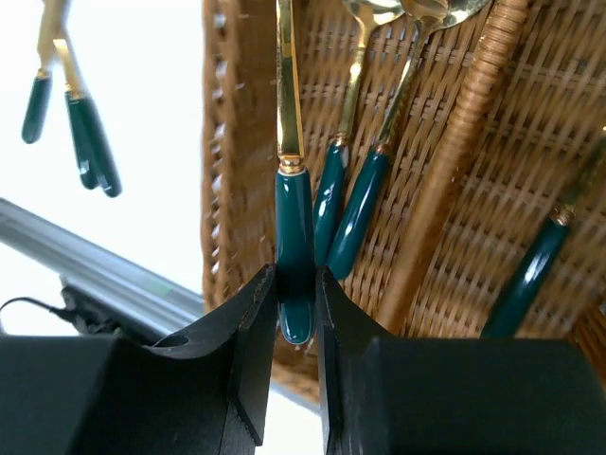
Input: please estimate depth for pixel x=582, y=157
Use cm. A rough figure will do.
Output: About 15 cm.
Input: Which has the larger distance to the camera, pixel x=13, y=210 or pixel x=486, y=223?
Output: Pixel x=13, y=210.
Input: Looking at this photo, what's the depth of pixel x=563, y=192, in cm? A rough figure will do.
Output: About 16 cm.
Input: Estimate the distance that separates pixel x=283, y=75 and pixel x=486, y=223. Use cm. A rough figure will do.
Output: About 12 cm.
Input: Say the depth of pixel x=436, y=51. Use cm. A rough figure will do.
Output: About 16 cm.
Input: Does pixel x=283, y=75 appear deeper in the image than pixel x=73, y=387?
Output: Yes.
Input: How far is pixel x=582, y=157 away from pixel x=73, y=387, in cm? A rough figure will do.
Output: About 18 cm.
